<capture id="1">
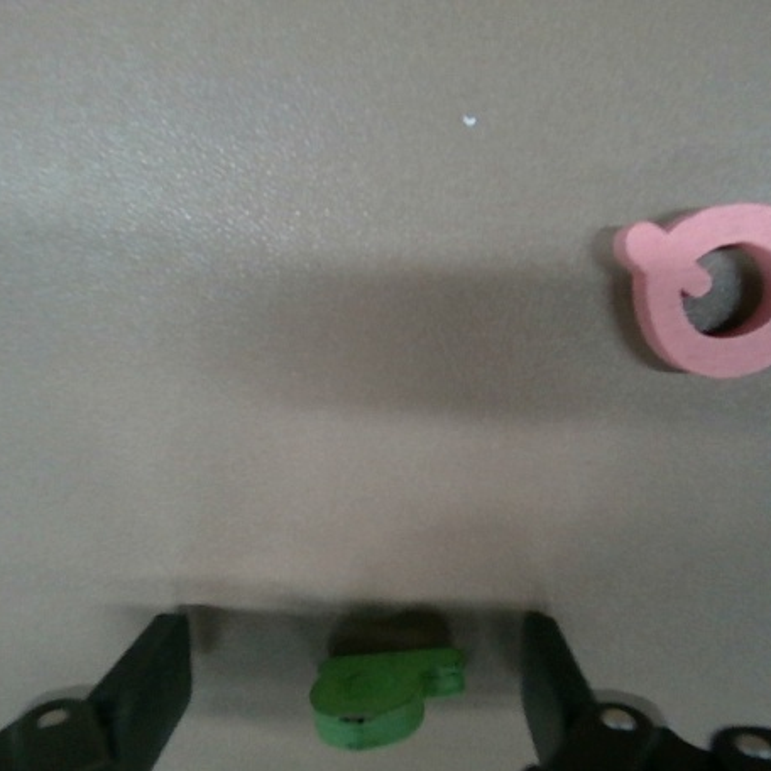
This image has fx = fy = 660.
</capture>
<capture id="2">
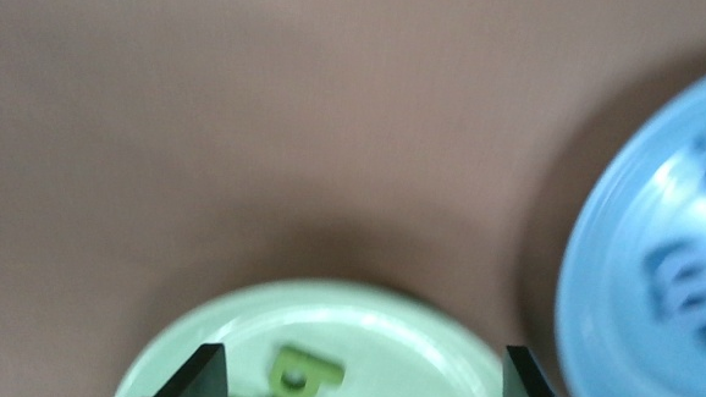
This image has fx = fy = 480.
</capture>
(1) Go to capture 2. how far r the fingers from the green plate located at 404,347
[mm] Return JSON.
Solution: {"answer_mm": 52}
